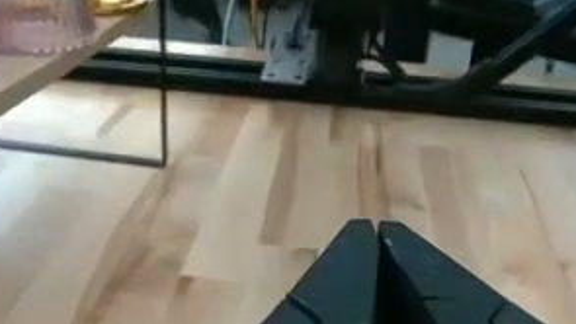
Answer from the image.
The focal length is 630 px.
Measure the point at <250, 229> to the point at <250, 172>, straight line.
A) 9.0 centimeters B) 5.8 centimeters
A
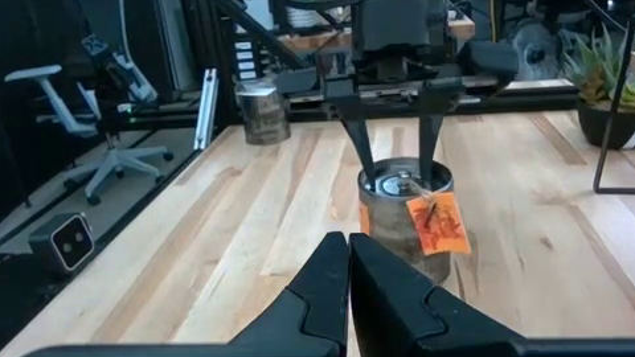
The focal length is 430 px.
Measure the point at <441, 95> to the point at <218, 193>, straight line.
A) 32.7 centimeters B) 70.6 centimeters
A
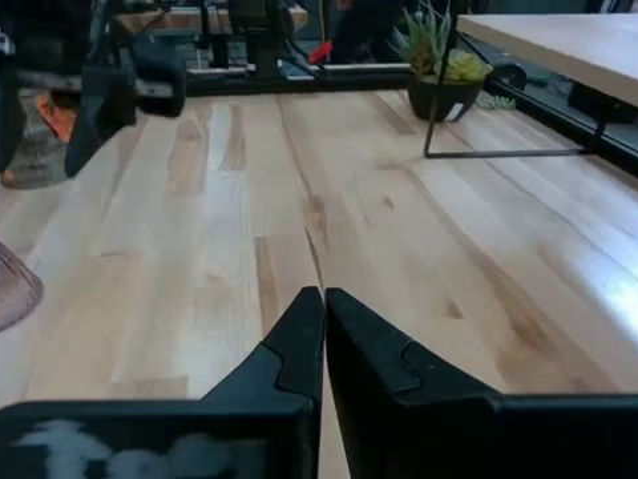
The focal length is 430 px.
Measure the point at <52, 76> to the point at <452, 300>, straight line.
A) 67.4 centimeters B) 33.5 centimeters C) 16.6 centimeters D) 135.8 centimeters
B
